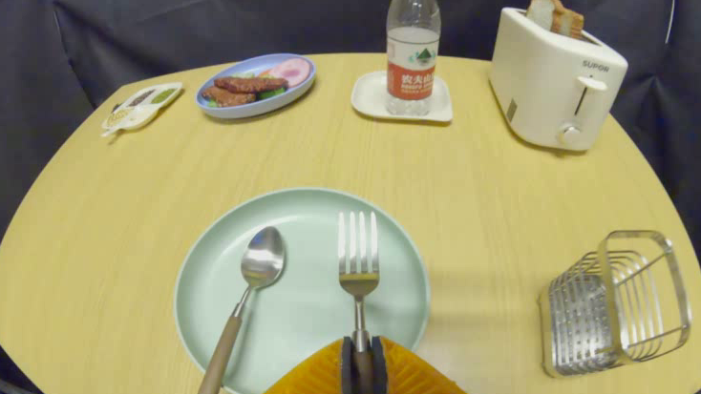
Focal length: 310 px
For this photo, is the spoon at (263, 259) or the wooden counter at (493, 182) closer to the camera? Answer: The spoon is closer to the camera.
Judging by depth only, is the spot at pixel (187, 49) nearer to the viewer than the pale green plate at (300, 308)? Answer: No
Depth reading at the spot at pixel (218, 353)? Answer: The camera is 7.0 inches from the spot at pixel (218, 353).
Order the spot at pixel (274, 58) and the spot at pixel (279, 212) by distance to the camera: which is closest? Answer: Should be the spot at pixel (279, 212).
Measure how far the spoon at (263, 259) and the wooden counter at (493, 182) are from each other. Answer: Close to 10.1 inches.
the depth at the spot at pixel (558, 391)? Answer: I'd say 6.1 inches.
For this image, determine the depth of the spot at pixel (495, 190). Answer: Roughly 12.2 inches.
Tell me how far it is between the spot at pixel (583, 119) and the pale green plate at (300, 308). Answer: They're about 15.3 inches apart.
